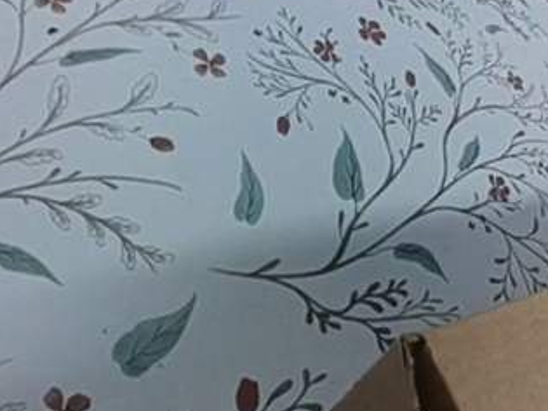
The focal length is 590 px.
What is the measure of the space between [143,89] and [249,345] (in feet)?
0.30

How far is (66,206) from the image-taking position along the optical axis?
16.8 cm

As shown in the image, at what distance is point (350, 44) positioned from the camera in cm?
25.9

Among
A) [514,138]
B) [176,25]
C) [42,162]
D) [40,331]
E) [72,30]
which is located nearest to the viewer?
[40,331]

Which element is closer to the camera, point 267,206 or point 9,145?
point 9,145

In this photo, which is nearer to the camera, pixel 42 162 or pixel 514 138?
pixel 42 162

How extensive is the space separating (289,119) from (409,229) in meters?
0.06

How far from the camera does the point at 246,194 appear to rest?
200 millimetres

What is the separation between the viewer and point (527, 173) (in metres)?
0.29

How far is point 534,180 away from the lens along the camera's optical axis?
0.29 metres

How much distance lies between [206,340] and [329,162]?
0.09 metres

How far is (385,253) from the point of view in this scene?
0.713ft

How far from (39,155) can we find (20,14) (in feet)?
0.18

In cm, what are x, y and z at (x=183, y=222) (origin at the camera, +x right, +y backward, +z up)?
(-2.8, -18.5, -0.5)

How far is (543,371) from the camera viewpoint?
0.11m

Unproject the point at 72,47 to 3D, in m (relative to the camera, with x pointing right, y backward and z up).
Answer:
(-0.069, -0.192, 0.054)

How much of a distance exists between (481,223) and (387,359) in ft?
0.55

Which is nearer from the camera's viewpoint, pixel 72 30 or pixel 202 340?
pixel 202 340

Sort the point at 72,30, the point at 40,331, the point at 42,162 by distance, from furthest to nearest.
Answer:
the point at 72,30 → the point at 42,162 → the point at 40,331

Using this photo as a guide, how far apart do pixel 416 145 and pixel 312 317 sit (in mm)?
100

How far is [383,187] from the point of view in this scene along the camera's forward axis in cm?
23.1

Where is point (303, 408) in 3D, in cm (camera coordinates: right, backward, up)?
(0.9, -17.6, -6.2)

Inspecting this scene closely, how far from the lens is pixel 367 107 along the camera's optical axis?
0.25 m
